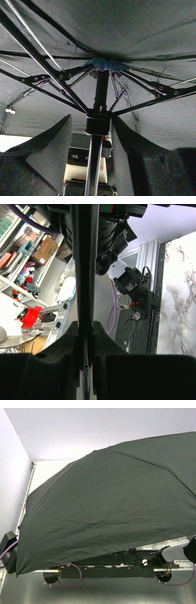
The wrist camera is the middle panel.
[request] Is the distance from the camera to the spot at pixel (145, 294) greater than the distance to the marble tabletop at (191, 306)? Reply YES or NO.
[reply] YES.
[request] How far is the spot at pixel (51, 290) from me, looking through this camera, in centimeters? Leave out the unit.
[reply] 235.8
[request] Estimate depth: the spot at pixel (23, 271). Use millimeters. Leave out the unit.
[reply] 1934
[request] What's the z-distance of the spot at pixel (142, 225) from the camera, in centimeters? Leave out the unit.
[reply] 67.1
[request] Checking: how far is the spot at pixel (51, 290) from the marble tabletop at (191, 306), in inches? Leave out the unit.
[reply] 84.0
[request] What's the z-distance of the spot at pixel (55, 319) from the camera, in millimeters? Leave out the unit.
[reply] 906
